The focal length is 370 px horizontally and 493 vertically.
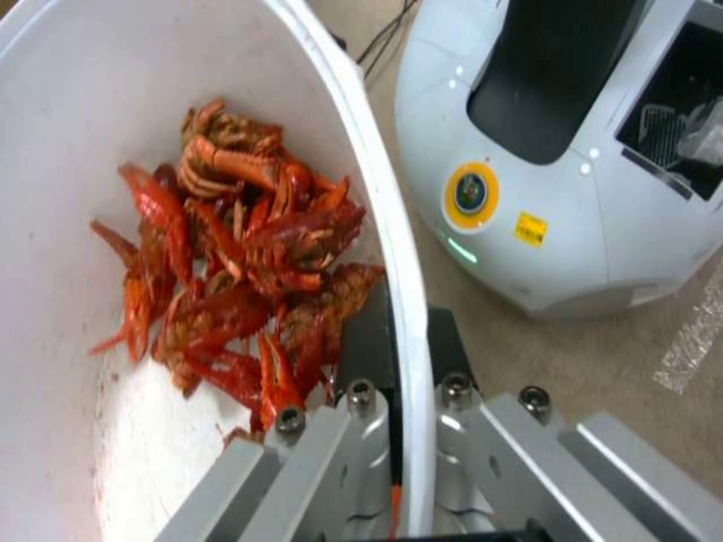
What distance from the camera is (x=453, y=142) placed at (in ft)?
1.941

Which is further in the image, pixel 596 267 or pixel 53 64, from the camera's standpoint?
pixel 596 267

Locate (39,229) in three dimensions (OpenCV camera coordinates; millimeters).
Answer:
(-166, -17, 189)

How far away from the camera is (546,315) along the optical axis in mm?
639

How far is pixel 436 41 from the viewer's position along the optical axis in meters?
0.633

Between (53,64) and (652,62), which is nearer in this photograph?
(53,64)

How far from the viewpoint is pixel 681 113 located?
48.4cm

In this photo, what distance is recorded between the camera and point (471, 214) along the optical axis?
55.9cm

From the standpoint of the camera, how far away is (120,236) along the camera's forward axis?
20.6cm

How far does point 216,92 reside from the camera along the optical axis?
18.2cm

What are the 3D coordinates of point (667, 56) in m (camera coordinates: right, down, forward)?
(0.406, -0.216, 0.490)

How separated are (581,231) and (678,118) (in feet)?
0.526

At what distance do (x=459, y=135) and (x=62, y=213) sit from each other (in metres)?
0.524

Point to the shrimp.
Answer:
[242, 255]

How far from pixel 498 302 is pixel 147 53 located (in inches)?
27.56

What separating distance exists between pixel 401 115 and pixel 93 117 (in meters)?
0.543

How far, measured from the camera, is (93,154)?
0.190 metres
